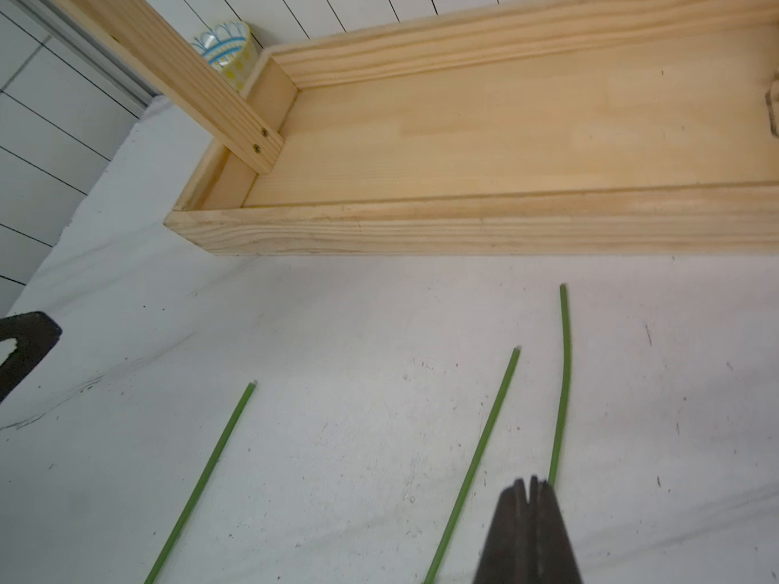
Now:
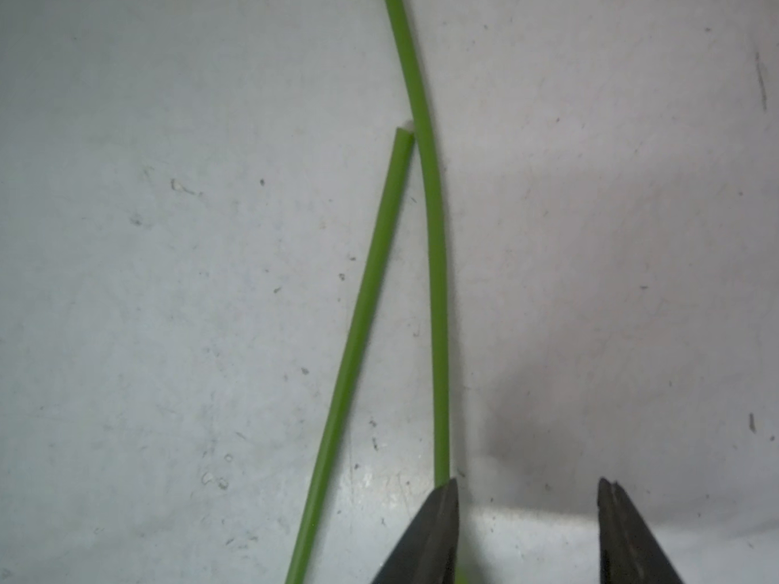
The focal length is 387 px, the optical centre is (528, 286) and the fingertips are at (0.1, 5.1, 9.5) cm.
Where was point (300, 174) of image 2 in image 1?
[472, 362]
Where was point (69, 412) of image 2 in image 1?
[354, 459]
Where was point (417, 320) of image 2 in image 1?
[510, 424]
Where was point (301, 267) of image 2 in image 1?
[466, 398]
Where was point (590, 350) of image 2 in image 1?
[584, 442]
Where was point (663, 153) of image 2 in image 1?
[612, 360]
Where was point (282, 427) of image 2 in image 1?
[444, 472]
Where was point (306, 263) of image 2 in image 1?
[468, 397]
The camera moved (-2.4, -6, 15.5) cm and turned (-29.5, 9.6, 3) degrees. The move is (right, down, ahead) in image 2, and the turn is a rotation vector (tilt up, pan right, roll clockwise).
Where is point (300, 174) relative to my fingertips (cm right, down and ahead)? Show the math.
Same point in image 1: (472, 362)
Lens distortion: small
Corrected for the turn = (472, 362) rotated by (29.5, -9.6, -3) degrees = (398, 161)
Disparity in x = 398 - 300 = 98 px
Pixels from centre = 398 - 528 = -130 px
Depth = (focal length * move right - pixels from centre * move ahead) / disparity = (387 * (-2.4) - (-130) * 15.5) / 98 = (-928.8 - (-2015)) / 98 = 1086.2 / 98 = 11.1 cm
Right of the camera ~ -6.6 cm
Down from the camera ~ -3.0 cm
Offset = (right, down, depth) - fingertips = (-6.6, -3.0, 11.1) - (0.1, 5.1, 9.5) = (-6.7, -8.1, 1.6) cm
Is that point where the fingertips would close? no
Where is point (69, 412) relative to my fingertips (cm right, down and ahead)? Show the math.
Same point in image 1: (354, 459)
Lens distortion: small
Corrected for the turn = (354, 459) rotated by (29.5, -9.6, -3) degrees = (294, 265)
Disparity in x = 294 - 69 = 225 px
Pixels from centre = 294 - 528 = -234 px
Depth = (focal length * move right - pixels from centre * move ahead) / disparity = (387 * (-2.4) - (-234) * 15.5) / 225 = (-928.8 - (-3627)) / 225 = 2698.2 / 225 = 12.0 cm
Right of the camera ~ -14.3 cm
Down from the camera ~ 3.6 cm
Offset = (right, down, depth) - fingertips = (-14.3, 3.6, 12.0) - (0.1, 5.1, 9.5) = (-14.4, -1.5, 2.5) cm
Is that point where the fingertips would close? no
